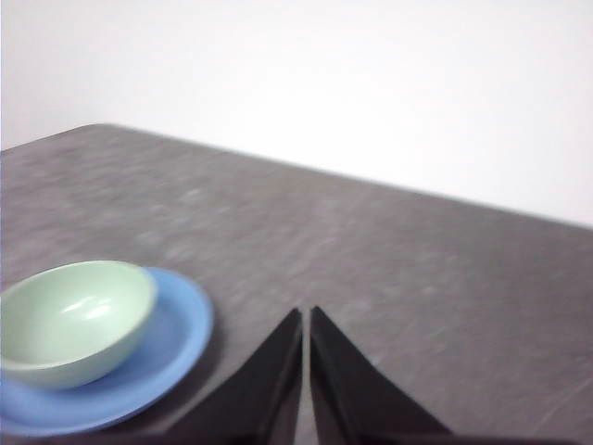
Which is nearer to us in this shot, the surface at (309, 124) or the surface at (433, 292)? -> the surface at (433, 292)
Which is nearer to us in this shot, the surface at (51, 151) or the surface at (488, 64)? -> the surface at (488, 64)
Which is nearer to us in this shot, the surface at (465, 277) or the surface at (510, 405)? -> the surface at (510, 405)
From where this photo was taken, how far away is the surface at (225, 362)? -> 39.9 cm
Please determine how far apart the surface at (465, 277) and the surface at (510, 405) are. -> 19.2 cm
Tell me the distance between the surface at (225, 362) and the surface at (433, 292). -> 26.2 cm
